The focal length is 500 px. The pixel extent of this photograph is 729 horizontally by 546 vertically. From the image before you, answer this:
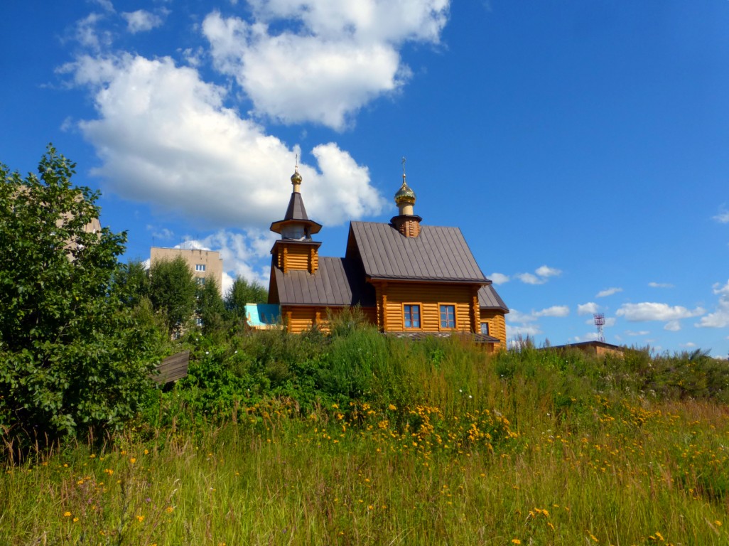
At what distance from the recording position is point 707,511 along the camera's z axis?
467 centimetres

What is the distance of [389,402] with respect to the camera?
26.6 feet

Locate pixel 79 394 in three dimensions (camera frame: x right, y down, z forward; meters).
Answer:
(-3.23, 1.37, 5.67)

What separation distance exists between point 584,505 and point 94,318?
18.3ft

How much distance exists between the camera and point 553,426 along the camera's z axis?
25.5ft

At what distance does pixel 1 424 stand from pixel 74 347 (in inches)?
40.2

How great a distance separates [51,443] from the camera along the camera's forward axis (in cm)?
585

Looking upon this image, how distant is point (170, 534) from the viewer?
11.7 feet

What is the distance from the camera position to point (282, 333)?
1105cm

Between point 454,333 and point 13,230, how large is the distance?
867cm

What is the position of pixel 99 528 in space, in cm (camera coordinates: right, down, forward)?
(-174, 168, 329)

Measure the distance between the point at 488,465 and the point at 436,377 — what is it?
7.59 ft

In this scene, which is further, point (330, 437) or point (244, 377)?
point (244, 377)

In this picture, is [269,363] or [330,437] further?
[269,363]

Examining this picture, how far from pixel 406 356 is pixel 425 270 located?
15.5 metres

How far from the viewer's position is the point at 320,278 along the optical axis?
24.5 metres

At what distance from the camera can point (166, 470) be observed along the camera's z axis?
4.85 meters

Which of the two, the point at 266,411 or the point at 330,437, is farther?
the point at 266,411

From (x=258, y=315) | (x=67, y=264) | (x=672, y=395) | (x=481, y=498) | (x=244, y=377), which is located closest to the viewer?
(x=481, y=498)

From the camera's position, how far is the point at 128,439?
5.97 m

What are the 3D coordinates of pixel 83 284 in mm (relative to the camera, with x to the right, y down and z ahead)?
(-3401, 133, 6059)

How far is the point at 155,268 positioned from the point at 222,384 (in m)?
30.2

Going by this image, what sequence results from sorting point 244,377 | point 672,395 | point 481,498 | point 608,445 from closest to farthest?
point 481,498, point 608,445, point 244,377, point 672,395
